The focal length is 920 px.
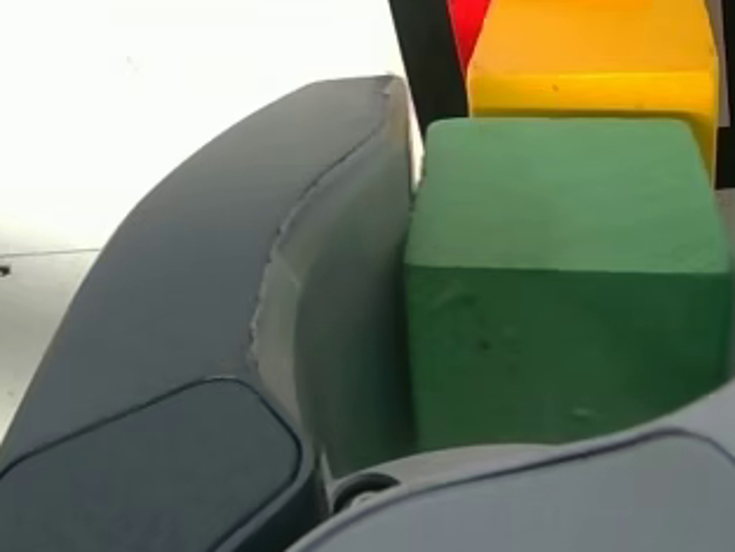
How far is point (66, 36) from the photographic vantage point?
253 millimetres

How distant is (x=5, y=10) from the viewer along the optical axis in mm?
253

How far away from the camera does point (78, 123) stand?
270 millimetres

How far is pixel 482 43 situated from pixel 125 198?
6.22 inches

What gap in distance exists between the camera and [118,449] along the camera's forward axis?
73 mm

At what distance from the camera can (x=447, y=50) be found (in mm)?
229

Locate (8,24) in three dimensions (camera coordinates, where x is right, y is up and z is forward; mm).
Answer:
(-102, 71, 256)

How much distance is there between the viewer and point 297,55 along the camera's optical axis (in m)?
0.239

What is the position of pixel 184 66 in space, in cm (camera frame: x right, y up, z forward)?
(-5.0, 5.8, 25.0)

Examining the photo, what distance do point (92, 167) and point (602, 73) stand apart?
0.598 ft

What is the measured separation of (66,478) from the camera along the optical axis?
0.237ft

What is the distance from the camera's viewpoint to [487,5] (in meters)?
0.180

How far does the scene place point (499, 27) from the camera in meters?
0.163

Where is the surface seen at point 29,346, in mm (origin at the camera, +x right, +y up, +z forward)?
(-119, -24, 333)

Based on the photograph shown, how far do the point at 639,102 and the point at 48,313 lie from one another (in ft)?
0.783
